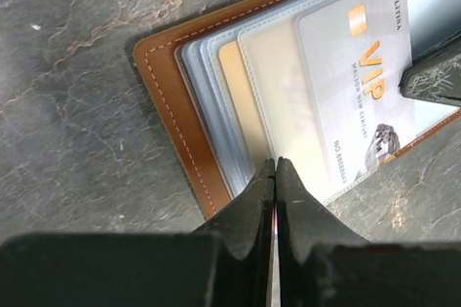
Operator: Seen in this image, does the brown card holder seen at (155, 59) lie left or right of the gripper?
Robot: Left
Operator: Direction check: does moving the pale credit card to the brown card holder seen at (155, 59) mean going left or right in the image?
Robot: Left
